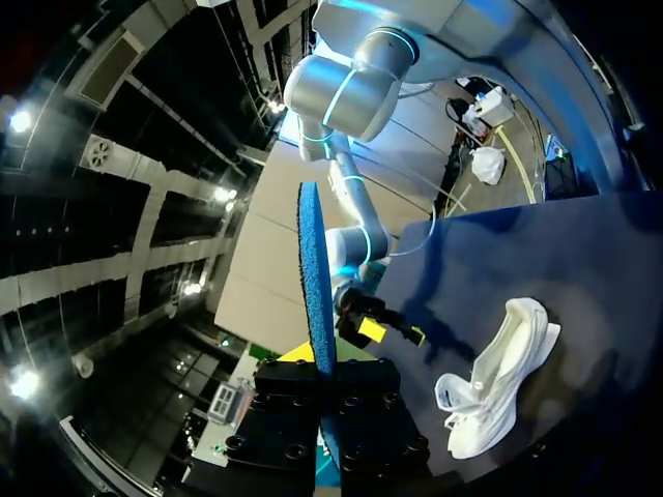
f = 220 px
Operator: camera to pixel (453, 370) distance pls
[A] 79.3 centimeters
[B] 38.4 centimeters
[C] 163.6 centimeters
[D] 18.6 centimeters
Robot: [B]
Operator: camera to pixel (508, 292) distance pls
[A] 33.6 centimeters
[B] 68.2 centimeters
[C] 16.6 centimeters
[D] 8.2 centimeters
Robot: [A]
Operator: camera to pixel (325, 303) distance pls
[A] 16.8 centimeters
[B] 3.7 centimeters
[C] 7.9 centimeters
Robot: [C]
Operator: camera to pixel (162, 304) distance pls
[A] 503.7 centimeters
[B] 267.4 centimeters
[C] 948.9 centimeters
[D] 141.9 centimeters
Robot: [A]
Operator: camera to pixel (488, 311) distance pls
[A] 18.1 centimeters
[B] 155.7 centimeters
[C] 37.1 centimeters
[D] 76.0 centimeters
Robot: [C]
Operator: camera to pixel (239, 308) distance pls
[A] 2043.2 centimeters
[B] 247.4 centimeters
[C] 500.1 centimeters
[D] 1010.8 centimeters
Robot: [B]
